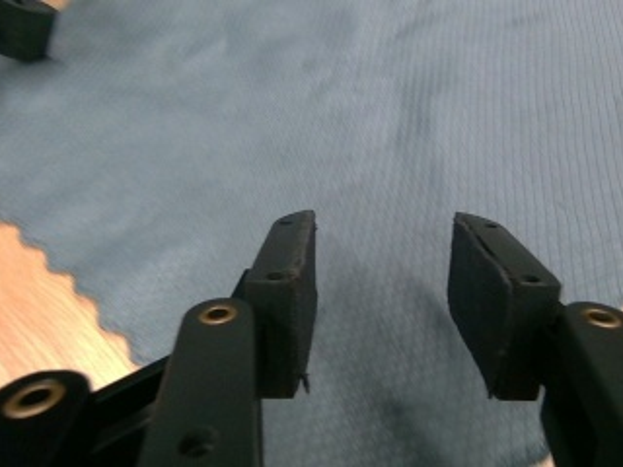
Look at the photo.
is point column 312, row 394 behind the cloth seen at column 376, row 117 depth-wise
(yes/no)
no

Depth-wise, which is further back, point column 618, row 323 or point column 544, row 248?
point column 544, row 248

Farther one, point column 439, row 61 or point column 108, row 308?
point column 439, row 61

How much larger is the depth of point column 411, row 144 than that of point column 551, row 362?
7.9 centimetres

Find the distance between the cloth seen at column 376, row 117 and point column 439, row 61.
4.0 centimetres

